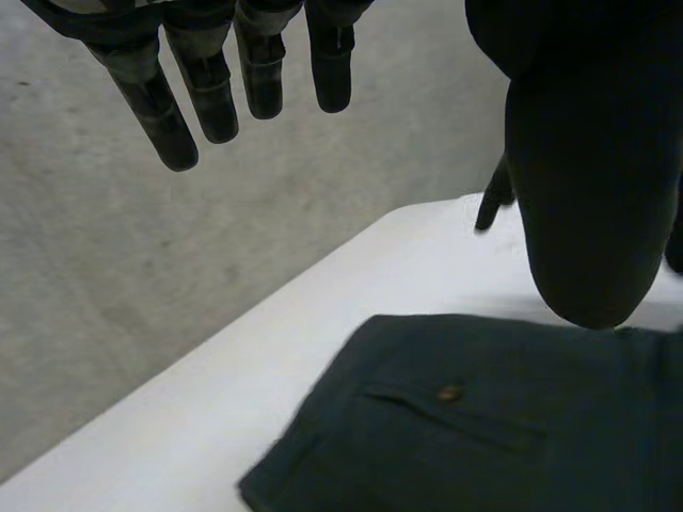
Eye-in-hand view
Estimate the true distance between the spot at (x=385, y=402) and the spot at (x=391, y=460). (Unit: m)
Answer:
0.056
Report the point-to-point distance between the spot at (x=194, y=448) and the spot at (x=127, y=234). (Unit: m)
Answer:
0.337
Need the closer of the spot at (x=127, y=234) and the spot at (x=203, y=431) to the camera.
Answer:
spot at (x=203, y=431)
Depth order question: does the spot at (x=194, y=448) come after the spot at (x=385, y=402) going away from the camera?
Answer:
yes
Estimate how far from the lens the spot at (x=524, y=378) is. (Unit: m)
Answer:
0.327
